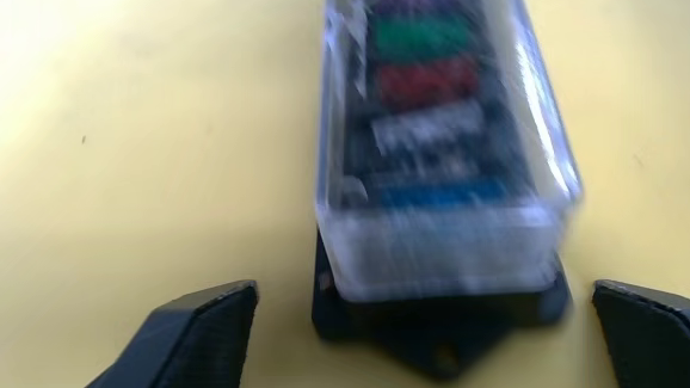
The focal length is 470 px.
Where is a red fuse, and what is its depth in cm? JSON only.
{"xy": [407, 87], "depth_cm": 8.8}
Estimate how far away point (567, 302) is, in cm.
9.9
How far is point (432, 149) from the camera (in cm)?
7.9
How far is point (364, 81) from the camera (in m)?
0.090
